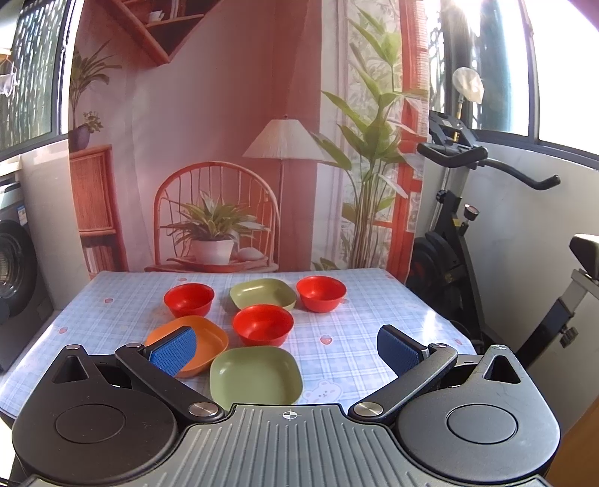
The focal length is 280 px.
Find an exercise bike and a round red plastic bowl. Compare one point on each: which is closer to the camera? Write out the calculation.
Exercise bike: at (441, 278), depth: about 90.6 cm
Round red plastic bowl: at (258, 323), depth: about 58.3 cm
Compare the depths: 58.3 < 90.6
Closer: round red plastic bowl
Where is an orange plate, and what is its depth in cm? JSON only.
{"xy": [210, 339], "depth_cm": 53.1}
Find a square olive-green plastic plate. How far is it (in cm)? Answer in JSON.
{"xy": [250, 374], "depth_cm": 45.5}
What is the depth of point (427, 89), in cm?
74.3
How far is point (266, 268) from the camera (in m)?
0.974
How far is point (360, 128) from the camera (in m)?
0.793
